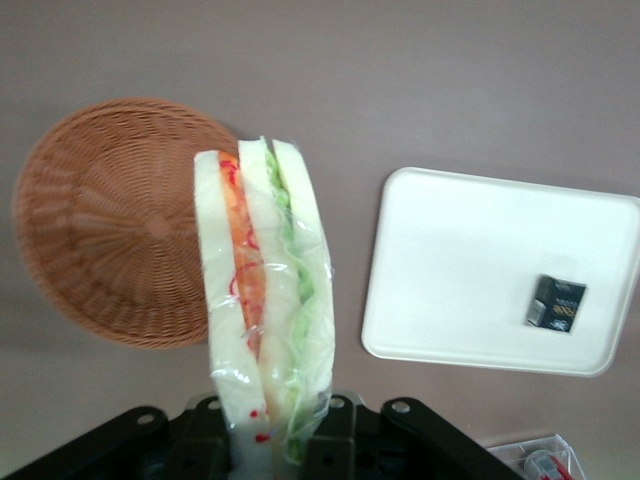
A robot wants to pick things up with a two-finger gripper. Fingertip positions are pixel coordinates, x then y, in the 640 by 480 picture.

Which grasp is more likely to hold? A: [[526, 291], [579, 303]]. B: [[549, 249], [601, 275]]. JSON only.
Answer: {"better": "A", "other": "misses"}

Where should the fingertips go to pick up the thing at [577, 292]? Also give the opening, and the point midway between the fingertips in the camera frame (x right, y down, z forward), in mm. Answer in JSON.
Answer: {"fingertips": [[531, 328], [565, 273]], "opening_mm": 90, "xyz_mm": [320, 79, 547]}

